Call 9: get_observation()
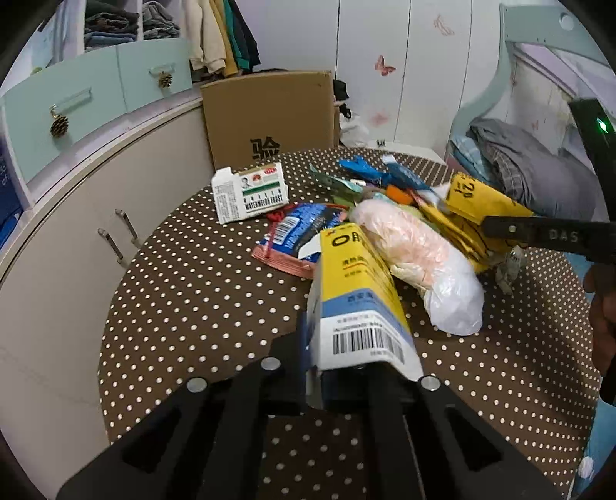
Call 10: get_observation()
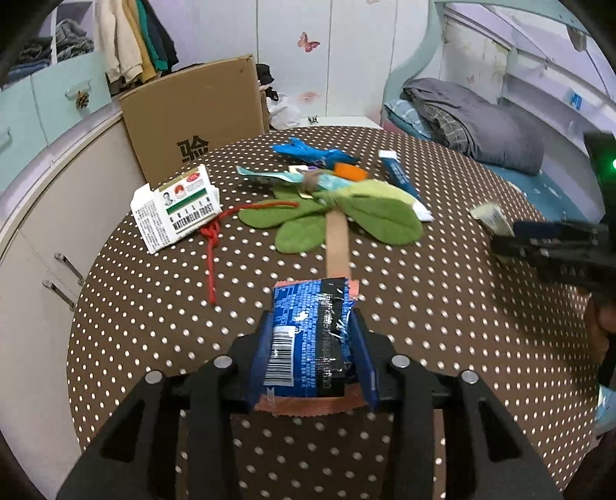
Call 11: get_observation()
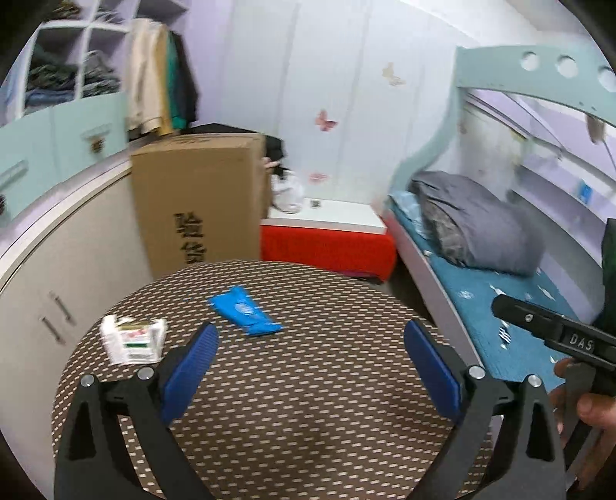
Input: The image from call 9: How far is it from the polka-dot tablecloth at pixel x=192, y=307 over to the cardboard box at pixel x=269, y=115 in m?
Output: roughly 0.718 m
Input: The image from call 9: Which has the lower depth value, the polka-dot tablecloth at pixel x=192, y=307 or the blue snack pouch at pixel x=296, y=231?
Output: the polka-dot tablecloth
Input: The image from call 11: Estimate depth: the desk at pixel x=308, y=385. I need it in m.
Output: roughly 0.240 m
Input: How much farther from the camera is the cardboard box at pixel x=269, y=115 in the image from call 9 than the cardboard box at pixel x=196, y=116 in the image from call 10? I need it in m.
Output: 0.108 m
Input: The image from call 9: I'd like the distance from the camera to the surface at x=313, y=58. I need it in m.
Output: roughly 1.000 m
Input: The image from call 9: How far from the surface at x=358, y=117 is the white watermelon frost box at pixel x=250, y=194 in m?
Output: roughly 1.196 m
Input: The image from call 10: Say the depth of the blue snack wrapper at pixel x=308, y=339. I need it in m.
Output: roughly 0.107 m
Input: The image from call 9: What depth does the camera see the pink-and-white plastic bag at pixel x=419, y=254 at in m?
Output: roughly 0.148 m
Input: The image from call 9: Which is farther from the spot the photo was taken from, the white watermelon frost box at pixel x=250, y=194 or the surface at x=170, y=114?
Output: the surface at x=170, y=114
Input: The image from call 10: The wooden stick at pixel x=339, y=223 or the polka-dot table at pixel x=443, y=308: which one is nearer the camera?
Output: the polka-dot table
